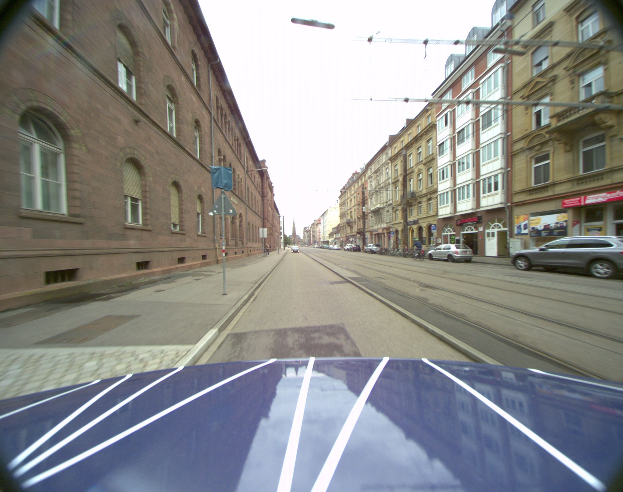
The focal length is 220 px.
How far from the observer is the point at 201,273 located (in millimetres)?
11984

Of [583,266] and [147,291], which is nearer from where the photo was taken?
[147,291]

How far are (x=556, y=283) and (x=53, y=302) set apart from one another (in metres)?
16.2

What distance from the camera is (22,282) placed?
16.5 feet

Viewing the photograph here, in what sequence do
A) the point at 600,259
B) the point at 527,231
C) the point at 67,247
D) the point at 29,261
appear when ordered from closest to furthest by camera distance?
the point at 29,261 → the point at 67,247 → the point at 600,259 → the point at 527,231

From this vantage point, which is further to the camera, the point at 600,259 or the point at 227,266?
the point at 227,266

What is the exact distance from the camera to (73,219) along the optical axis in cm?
639

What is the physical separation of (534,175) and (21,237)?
83.6 ft

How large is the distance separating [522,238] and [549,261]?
294 inches

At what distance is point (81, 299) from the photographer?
6272mm

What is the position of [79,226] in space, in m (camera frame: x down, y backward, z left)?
(-0.64, -6.46, 6.89)

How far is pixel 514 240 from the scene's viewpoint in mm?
16390

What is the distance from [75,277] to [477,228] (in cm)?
2745

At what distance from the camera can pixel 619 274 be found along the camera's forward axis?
8.19 meters

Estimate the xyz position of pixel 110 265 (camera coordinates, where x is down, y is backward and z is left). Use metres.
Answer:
(0.57, -7.47, 6.89)

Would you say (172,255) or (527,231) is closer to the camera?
(172,255)

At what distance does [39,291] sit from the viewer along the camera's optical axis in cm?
533

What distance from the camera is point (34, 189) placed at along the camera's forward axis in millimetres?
5670

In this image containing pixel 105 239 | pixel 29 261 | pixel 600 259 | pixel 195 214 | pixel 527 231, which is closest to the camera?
pixel 29 261

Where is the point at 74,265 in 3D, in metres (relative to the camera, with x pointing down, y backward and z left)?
(0.47, -6.20, 6.76)

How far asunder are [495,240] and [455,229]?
19.9 feet

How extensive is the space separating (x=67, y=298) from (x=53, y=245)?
1464 mm

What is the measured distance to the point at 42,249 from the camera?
554 centimetres
